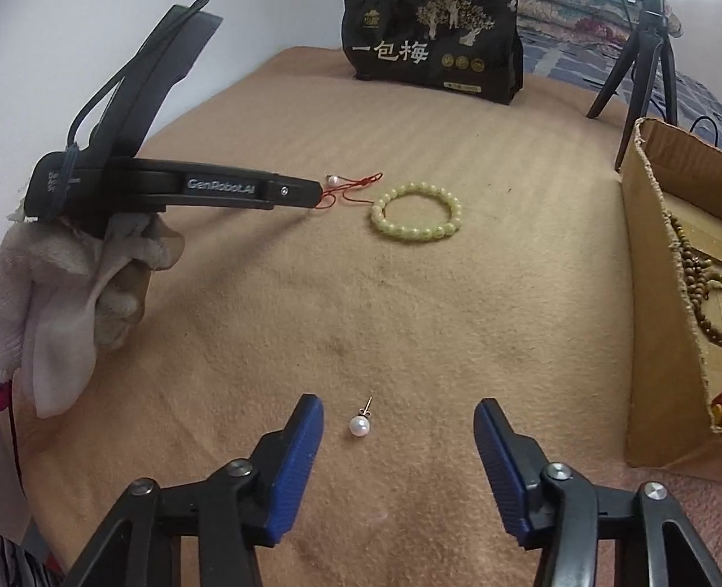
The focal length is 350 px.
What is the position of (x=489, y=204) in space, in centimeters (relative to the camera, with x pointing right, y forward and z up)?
(8.7, 22.1, 6.2)

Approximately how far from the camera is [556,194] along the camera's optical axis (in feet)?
0.731

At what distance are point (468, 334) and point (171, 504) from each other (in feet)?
0.474

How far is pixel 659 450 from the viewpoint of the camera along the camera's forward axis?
0.280 feet

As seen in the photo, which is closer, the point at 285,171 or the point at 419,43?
the point at 285,171

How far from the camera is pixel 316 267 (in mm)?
204

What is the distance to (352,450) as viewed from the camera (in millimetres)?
138

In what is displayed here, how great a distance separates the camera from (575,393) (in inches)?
5.28

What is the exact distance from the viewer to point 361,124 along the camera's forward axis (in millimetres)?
323

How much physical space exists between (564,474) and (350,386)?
4.18 inches

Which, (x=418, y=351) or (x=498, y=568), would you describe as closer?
(x=498, y=568)

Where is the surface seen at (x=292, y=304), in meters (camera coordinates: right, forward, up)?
(-0.038, 0.191, -0.006)

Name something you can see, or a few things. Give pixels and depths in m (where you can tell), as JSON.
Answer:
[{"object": "bracelet", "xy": [416, 211]}, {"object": "cardboard box", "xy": [669, 280], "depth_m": 0.104}]

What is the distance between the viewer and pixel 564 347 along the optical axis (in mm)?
150

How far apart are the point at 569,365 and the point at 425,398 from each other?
0.239 feet

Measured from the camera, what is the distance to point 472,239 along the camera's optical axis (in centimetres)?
20.2

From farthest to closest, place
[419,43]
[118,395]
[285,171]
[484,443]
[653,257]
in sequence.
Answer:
[419,43] > [285,171] > [118,395] > [653,257] > [484,443]

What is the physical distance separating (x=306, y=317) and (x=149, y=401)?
0.107m
